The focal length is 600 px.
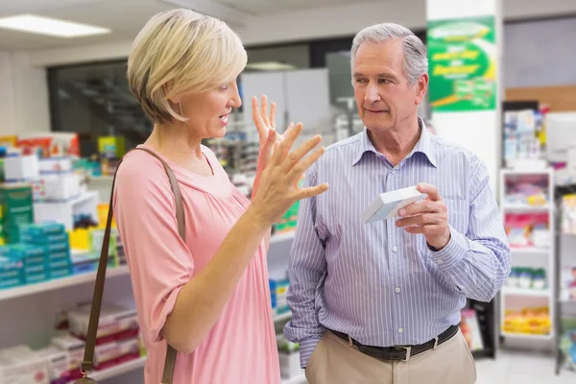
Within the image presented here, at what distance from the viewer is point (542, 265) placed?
5594 millimetres

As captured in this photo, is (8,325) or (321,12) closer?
(8,325)

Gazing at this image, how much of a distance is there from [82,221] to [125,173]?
405 cm

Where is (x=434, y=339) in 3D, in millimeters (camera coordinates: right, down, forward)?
(456, 459, 1880)

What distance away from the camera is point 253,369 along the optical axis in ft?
4.74

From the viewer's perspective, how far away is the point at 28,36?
10359 mm

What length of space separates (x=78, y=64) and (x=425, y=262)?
454 inches

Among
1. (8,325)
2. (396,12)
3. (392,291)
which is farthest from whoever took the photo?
(396,12)

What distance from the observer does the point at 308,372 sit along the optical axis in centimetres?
199

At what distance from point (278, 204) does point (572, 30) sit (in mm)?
7226

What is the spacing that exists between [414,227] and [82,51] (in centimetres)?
1115

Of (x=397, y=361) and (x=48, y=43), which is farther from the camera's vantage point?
(x=48, y=43)

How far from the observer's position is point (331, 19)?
8.66 meters

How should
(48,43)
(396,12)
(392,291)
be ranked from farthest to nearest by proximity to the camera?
(48,43)
(396,12)
(392,291)

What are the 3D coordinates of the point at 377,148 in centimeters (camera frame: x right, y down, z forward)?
(29, -14, 197)

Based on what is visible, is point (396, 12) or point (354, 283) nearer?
point (354, 283)

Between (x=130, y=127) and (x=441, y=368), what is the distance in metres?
10.7

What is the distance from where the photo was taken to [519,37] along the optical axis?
7.50m

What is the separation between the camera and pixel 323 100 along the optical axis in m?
8.45

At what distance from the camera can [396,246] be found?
184 cm

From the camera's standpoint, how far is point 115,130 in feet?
39.0

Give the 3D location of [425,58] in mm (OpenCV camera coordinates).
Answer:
(437, -425, 1914)

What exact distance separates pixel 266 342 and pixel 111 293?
2.09 meters
